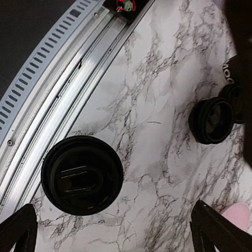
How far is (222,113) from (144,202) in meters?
0.234

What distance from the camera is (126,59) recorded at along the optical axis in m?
0.313

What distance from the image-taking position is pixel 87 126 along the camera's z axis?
0.290 meters

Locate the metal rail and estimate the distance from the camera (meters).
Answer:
[54,105], 0.275 meters

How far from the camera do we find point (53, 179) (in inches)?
6.28

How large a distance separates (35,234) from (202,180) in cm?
36.6

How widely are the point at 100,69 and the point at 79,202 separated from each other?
0.712 feet

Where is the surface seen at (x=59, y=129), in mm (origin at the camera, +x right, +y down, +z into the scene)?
(-106, 6, 277)

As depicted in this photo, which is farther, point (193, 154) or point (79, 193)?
point (193, 154)

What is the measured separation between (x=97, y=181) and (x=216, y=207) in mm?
365

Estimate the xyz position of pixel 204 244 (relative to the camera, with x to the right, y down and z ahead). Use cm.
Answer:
(4.4, 6.5, 8.0)

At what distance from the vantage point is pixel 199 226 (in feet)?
0.283

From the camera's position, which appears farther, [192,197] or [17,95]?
[192,197]

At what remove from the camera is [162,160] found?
0.334 m

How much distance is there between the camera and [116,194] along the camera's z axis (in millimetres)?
184

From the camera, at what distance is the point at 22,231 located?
72 mm

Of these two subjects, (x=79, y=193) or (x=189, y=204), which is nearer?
(x=79, y=193)

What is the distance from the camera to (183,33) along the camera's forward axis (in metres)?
0.356
